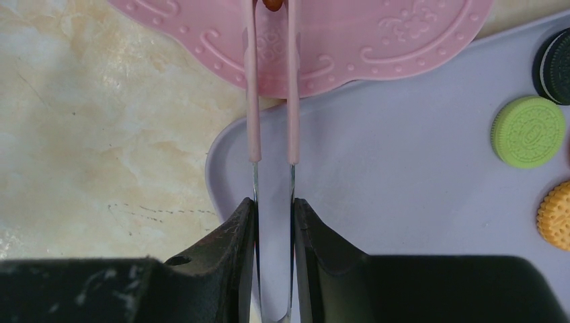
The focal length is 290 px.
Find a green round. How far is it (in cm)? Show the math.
Location: (529, 124)
Opposite edges: (516, 167), (540, 97)
Size in the image = √((540 - 516)² + (167 - 97)²) = 74 px
Physical size ≈ 4.4 cm
Distance = focal length · physical size / size in the image = 290 · 4.4 / 74 = 17.2 cm
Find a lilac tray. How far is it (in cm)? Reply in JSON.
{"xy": [406, 183], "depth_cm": 18.7}
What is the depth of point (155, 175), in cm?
17.6
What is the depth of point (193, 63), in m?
0.164
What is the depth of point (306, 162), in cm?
17.9
